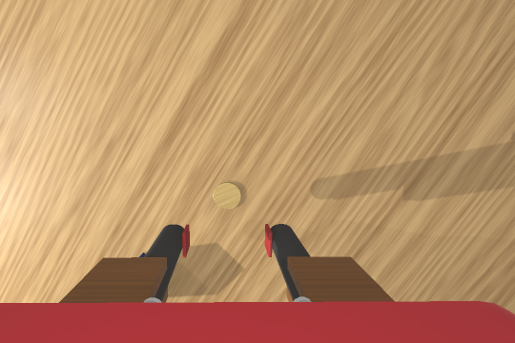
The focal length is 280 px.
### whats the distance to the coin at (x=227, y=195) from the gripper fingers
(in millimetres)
37 millimetres

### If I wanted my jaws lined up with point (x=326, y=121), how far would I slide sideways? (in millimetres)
Right: 62 millimetres

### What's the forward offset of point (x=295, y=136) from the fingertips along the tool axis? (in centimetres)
3.5 centimetres

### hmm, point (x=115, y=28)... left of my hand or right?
Left

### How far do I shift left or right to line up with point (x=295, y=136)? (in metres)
Right: 0.043 metres

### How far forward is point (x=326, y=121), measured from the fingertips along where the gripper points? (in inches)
1.4 inches

